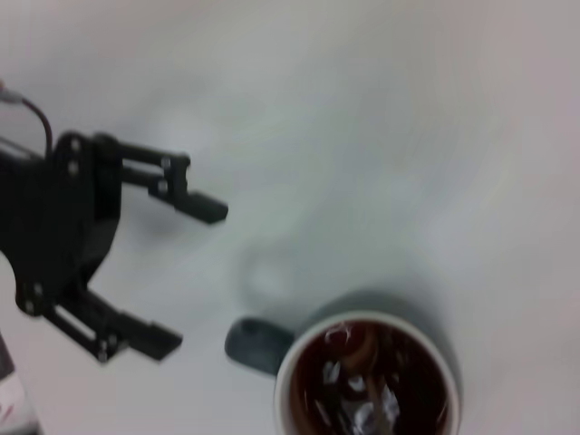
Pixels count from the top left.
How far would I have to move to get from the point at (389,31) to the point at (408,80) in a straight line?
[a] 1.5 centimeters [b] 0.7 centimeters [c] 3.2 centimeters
c
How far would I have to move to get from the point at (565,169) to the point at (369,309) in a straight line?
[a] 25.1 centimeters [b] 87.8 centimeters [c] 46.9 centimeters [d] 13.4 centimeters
d
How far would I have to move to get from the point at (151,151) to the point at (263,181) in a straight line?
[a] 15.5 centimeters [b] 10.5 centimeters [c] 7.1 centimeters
b
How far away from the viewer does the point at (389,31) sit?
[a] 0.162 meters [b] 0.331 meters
b
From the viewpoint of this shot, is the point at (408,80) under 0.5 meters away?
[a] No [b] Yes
b
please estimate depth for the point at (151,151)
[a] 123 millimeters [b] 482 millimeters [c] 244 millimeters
c
